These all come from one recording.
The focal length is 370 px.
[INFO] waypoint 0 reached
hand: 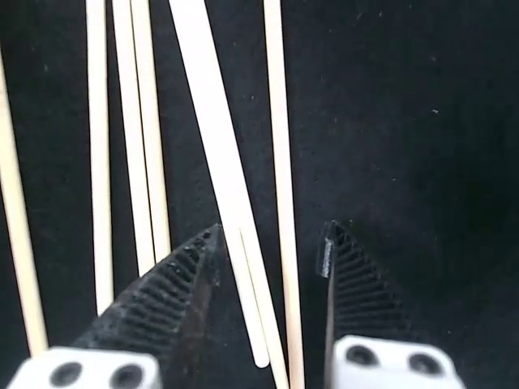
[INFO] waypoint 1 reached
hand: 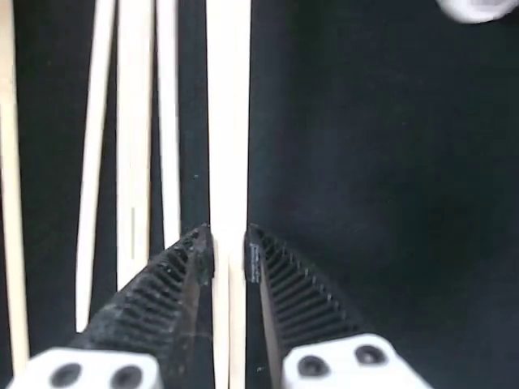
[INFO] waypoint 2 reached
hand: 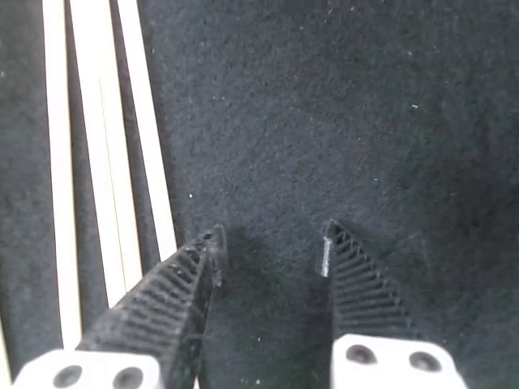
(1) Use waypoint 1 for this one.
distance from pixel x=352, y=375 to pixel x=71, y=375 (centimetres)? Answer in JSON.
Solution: {"answer_cm": 5.6}
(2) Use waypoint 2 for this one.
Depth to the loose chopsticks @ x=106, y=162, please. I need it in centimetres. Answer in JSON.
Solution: {"answer_cm": 13.0}
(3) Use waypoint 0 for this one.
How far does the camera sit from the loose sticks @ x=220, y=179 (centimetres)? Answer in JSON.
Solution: {"answer_cm": 14.2}
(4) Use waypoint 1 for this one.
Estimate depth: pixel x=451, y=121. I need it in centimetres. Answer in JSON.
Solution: {"answer_cm": 17.5}
